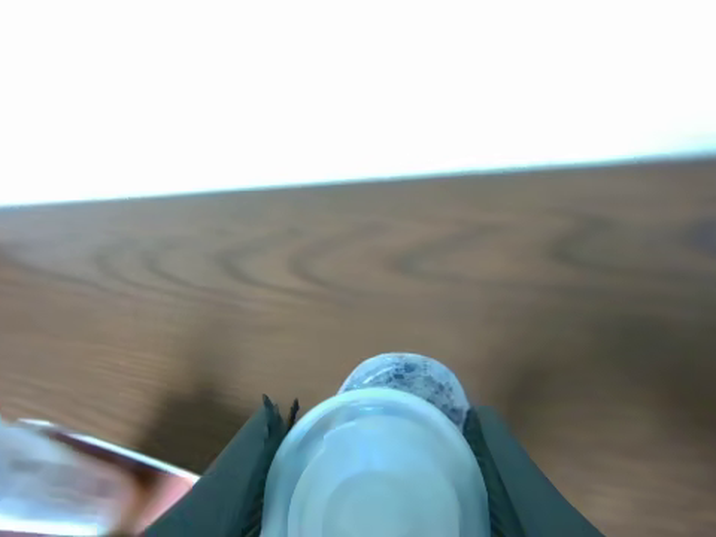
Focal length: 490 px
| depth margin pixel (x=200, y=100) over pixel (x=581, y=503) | 19.5 centimeters |
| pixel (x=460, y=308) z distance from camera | 37.6 centimeters |
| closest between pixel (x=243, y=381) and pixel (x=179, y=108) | Pixel (x=243, y=381) |
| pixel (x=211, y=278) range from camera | 50.8 centimeters |
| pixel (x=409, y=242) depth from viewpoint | 43.3 centimeters |
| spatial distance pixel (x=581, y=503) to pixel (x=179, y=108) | 47.7 centimeters |
